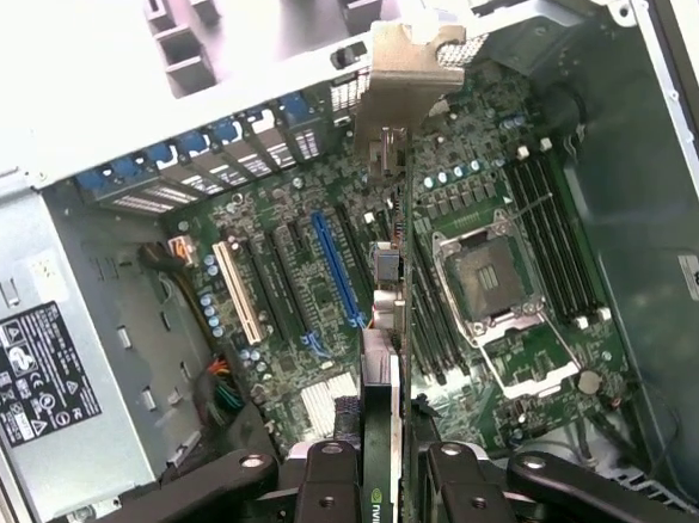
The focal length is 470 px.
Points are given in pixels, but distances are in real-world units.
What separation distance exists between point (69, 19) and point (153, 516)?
462 mm

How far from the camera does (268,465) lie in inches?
3.79

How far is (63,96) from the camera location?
0.407m

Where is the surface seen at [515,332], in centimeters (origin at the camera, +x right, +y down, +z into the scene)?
(13.9, 5.9, 38.8)

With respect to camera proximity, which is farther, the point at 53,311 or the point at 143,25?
the point at 143,25

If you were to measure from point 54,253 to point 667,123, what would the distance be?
0.335 m

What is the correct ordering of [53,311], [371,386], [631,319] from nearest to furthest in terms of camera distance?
[371,386] < [53,311] < [631,319]

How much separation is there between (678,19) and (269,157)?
0.253 metres

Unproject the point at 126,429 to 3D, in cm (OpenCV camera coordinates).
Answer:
(-11.8, 8.9, 24.9)

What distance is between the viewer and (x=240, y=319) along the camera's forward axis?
380 millimetres

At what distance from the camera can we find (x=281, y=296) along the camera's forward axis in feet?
1.295

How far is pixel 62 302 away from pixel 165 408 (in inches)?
3.49

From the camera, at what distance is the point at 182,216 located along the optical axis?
1.294 ft

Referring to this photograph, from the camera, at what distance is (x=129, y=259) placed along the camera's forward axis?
31.8 centimetres

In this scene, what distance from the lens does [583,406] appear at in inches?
15.68

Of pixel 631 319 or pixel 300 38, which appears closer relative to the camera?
pixel 631 319

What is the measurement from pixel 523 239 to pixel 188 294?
0.929 feet

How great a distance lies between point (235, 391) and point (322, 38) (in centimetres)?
30.4

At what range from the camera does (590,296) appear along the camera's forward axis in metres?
0.392

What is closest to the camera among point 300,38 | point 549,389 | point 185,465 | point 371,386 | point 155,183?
point 371,386

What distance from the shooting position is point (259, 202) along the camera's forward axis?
1.295 ft

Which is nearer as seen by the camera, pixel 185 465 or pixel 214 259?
pixel 185 465

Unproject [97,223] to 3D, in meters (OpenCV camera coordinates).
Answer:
(-0.154, -0.023, 0.291)
